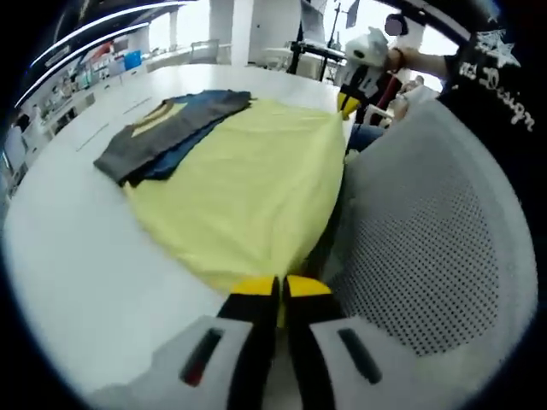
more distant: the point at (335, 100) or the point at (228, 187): the point at (335, 100)
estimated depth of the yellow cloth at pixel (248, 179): 20.8 centimeters
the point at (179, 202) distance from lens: 17.8 centimeters
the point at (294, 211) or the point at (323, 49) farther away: the point at (323, 49)
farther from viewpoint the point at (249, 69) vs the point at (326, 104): the point at (249, 69)
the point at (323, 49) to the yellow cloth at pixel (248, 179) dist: 74.9 centimeters
